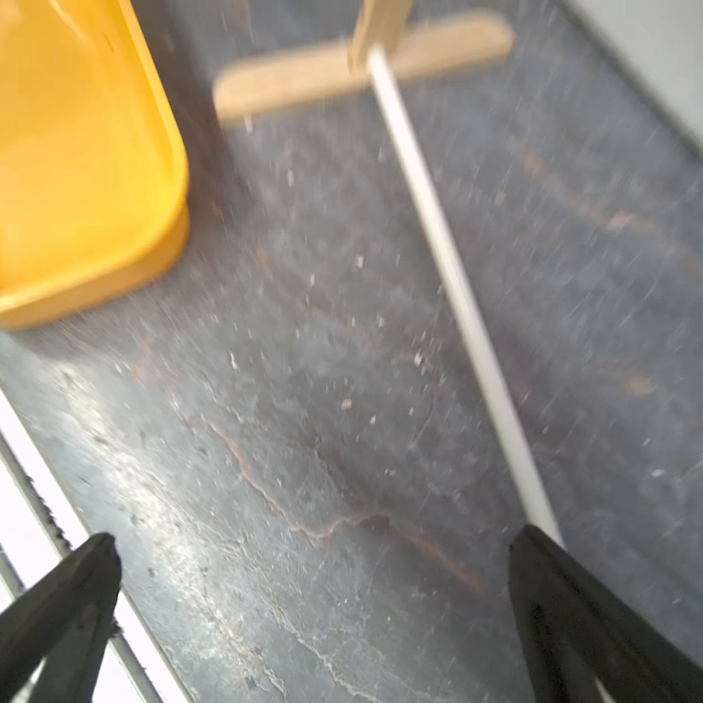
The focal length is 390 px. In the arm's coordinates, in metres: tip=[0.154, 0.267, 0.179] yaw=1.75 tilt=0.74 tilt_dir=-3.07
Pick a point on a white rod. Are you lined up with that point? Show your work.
White rod: at (449, 262)
Spot straight below the gripper: (285, 501)
Gap right in the image ≈ 0.100 m
Gap up in the image ≈ 0.137 m
Image right, in the arm's axes = (cos(yaw), sin(yaw)) = (cos(1.75), sin(1.75)) = (-0.178, 0.984)
Image up, in the arm's axes = (-sin(yaw), cos(yaw)) = (-0.984, -0.178)
Move = gap right × image right + gap up × image up = 0.100 × (-0.178, 0.984) + 0.137 × (-0.984, -0.178) = (-0.153, 0.074) m
Target = tip + move = (0.154, 0.267) + (-0.153, 0.074) = (0.001, 0.341) m
Length of the move = √((-0.153)² + 0.074²) = 0.170 m
Lined up (within 0.02 m)? 0.170 ≥ 0.02, so no
